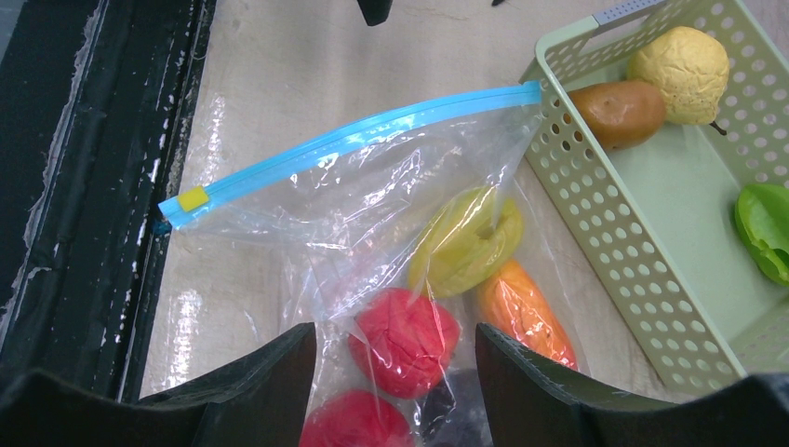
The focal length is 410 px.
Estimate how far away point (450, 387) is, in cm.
24.3
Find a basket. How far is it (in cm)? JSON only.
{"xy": [683, 239], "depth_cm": 35.9}
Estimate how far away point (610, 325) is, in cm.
32.8
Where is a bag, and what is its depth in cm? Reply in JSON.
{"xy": [381, 213], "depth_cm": 24.2}
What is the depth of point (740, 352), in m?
0.320
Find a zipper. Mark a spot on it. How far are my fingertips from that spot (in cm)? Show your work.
Where the fingertips would meet: pixel (395, 328), depth ~ 14.6 cm
Zipper: pixel (381, 126), depth ~ 22.1 cm
Ahead = object depth - fingertip depth = 22.1 - 14.6 = 7.5 cm
Right of the fingertips ~ -0.8 cm
Down from the fingertips ~ -9.2 cm
Distance = sqrt(ahead**2 + right**2 + down**2) = sqrt(7.5**2 + (-0.8)**2 + (-9.2)**2) = 11.9 cm
